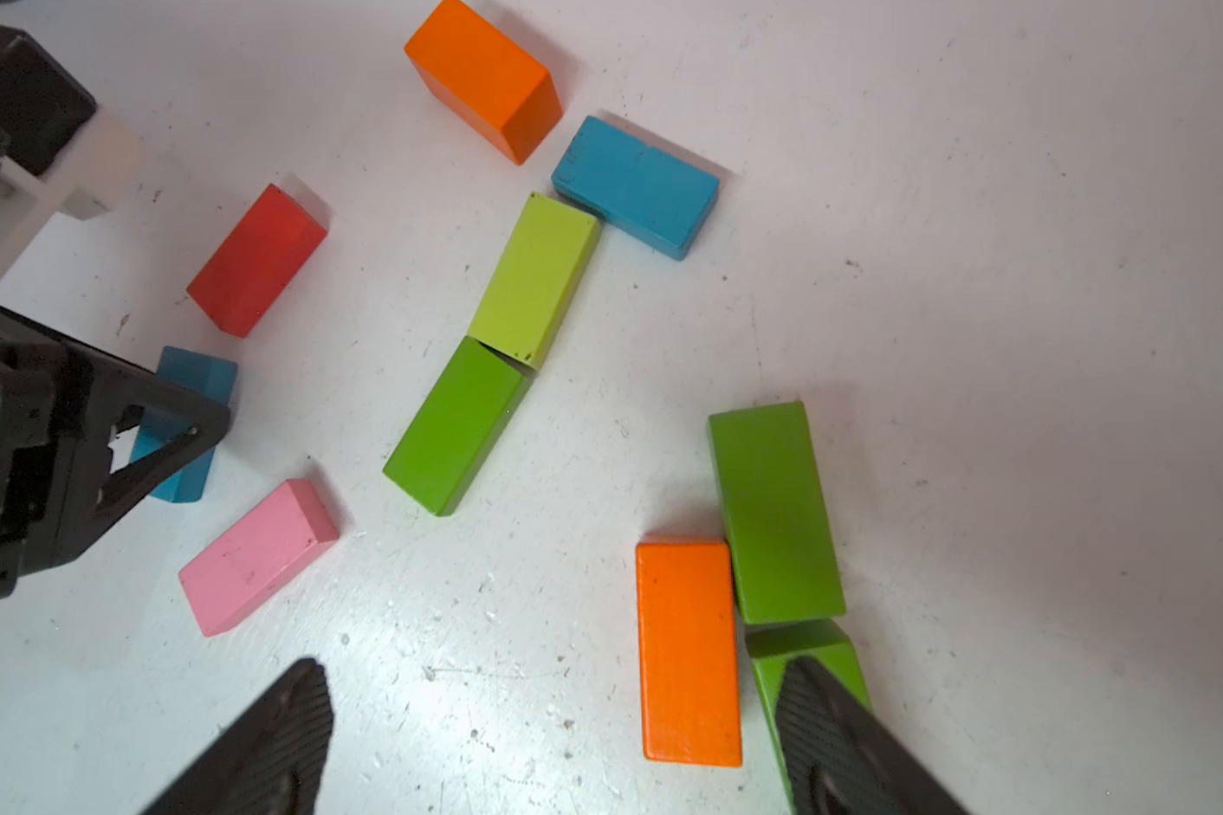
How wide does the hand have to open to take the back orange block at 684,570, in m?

Around 0.029m, I'd say.

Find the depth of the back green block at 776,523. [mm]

The depth is 178mm.

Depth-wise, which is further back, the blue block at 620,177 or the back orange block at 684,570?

My answer is the blue block.

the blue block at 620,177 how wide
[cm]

Around 3.2cm, I'd say.

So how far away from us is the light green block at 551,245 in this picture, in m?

Close to 0.228m.

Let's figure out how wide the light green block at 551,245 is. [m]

It measures about 0.032m.

